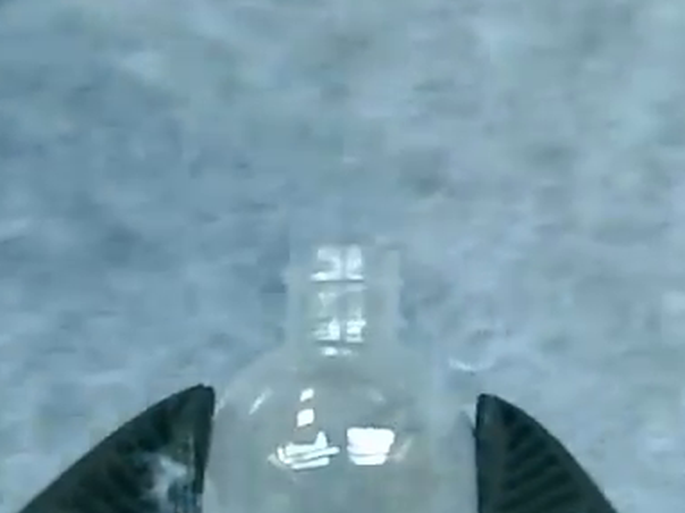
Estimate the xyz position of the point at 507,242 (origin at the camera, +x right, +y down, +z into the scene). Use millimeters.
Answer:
(27, -2, 132)

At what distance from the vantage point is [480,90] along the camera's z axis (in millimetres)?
125

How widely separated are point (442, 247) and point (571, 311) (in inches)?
0.97

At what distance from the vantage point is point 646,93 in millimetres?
126

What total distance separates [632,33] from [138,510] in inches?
3.83

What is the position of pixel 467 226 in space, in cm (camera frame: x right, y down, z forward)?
(2.0, -0.5, 13.1)

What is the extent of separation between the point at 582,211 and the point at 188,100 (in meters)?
0.06

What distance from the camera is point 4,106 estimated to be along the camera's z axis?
12.2 centimetres

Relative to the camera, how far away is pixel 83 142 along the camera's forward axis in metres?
0.12

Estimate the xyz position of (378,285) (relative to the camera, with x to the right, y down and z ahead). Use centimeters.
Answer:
(0.6, 0.5, 13.3)

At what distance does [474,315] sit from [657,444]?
4.1 cm

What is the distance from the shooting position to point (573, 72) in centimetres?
12.4

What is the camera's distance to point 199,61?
0.398 ft

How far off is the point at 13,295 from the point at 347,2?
0.07 m

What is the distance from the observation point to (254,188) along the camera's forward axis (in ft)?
0.42

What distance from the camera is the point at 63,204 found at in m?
0.13

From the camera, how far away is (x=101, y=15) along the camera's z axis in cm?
11.9

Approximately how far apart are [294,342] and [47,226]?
0.04 meters
